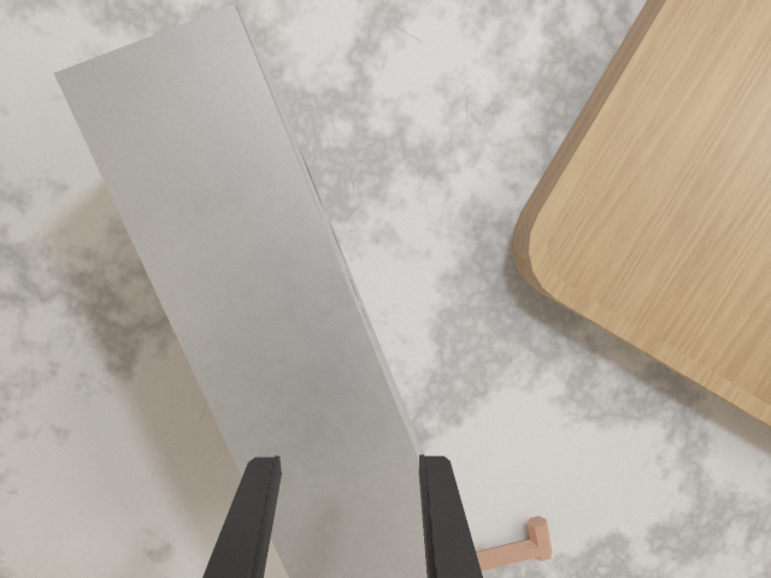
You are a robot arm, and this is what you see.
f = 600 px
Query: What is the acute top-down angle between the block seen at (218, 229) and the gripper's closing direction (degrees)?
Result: 69°
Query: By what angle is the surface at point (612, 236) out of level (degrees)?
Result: 0°
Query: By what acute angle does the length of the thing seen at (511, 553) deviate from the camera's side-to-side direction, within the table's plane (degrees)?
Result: 12°
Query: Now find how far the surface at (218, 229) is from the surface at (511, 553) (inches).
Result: 8.1 inches
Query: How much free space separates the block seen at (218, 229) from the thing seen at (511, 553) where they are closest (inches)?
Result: 2.0 inches
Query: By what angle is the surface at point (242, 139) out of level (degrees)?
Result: 0°
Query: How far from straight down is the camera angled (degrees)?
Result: 10°
